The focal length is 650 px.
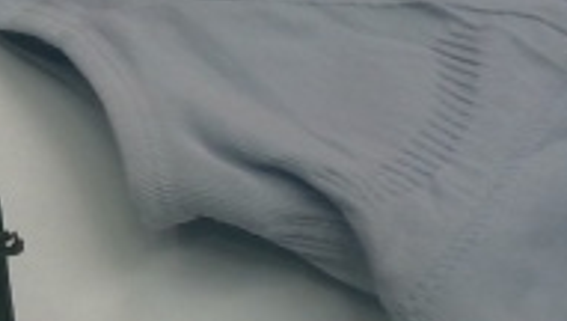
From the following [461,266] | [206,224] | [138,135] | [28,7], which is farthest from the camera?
[28,7]

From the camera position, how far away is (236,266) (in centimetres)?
19.8

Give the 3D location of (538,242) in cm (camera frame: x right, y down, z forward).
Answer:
(7.2, 2.3, 18.3)

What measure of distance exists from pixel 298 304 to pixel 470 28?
4.93 inches

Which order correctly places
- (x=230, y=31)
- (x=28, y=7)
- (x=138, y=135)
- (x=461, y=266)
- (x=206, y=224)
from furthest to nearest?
1. (x=28, y=7)
2. (x=230, y=31)
3. (x=206, y=224)
4. (x=138, y=135)
5. (x=461, y=266)

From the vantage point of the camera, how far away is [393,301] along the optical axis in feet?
0.518

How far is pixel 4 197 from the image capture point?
0.216m

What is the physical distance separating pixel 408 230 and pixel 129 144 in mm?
82

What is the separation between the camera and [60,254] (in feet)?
0.648

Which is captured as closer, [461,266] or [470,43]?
[461,266]

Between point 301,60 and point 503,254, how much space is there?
0.325 ft

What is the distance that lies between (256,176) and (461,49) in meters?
0.101

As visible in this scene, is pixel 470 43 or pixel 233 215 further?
pixel 470 43

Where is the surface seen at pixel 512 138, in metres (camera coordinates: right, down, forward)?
(0.073, -0.007, 0.208)

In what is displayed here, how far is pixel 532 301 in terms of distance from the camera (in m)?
0.167

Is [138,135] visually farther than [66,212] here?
No

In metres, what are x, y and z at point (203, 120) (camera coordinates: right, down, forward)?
(-0.024, -0.012, 0.192)

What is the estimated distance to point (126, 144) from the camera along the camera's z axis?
184 millimetres

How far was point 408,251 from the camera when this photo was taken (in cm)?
16.4

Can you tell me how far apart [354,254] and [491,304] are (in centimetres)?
3.8

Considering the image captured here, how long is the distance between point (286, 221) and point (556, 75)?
0.120m

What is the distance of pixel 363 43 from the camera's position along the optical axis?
0.243 metres

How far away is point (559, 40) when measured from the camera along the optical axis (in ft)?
0.793
